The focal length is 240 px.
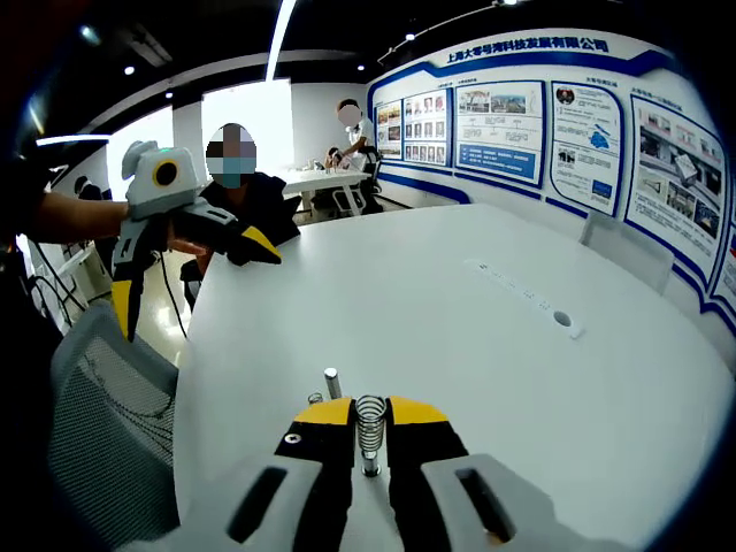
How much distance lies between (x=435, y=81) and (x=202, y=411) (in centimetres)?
356.4

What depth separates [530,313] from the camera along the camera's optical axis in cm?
35.1

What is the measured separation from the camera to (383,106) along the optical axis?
3.429 m

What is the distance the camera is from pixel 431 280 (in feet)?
1.477

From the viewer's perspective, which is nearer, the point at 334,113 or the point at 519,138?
the point at 519,138

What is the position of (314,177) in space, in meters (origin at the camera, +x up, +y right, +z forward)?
(1.040, -0.562, 2.156)

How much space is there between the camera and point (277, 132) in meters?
3.495

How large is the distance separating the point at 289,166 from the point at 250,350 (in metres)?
4.434

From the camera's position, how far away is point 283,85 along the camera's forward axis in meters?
3.074

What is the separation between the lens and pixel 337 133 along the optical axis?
3941 mm

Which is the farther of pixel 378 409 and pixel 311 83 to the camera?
pixel 311 83

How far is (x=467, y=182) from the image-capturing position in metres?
2.463

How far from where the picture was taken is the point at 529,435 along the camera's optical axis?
178 mm

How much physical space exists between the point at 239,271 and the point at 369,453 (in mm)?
500

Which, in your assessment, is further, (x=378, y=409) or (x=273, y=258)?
(x=273, y=258)

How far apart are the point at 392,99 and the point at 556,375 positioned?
14.057 ft

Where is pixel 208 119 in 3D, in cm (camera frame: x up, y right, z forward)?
(292.0, -288.3, 278.5)
